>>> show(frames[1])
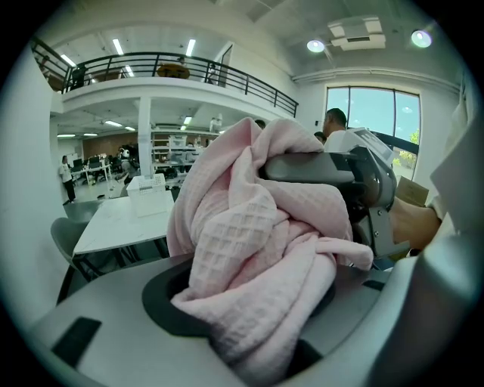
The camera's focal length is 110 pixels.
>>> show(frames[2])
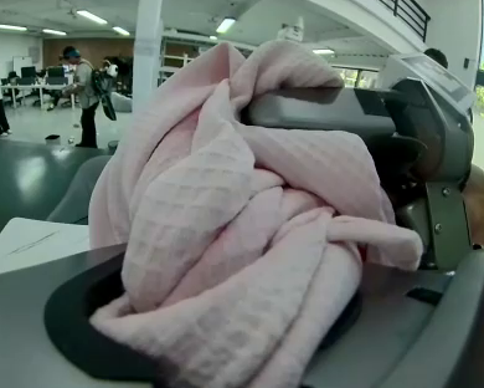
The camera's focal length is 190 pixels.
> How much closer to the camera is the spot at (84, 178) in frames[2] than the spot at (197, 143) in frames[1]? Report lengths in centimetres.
218 cm
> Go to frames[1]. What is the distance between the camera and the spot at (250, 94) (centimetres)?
303 cm
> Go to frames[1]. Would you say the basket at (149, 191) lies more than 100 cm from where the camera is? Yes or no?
No
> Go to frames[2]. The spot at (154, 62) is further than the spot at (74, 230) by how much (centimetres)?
119 cm
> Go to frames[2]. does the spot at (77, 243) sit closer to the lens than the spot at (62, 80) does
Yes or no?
Yes
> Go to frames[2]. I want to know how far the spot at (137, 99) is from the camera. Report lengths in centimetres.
178 cm
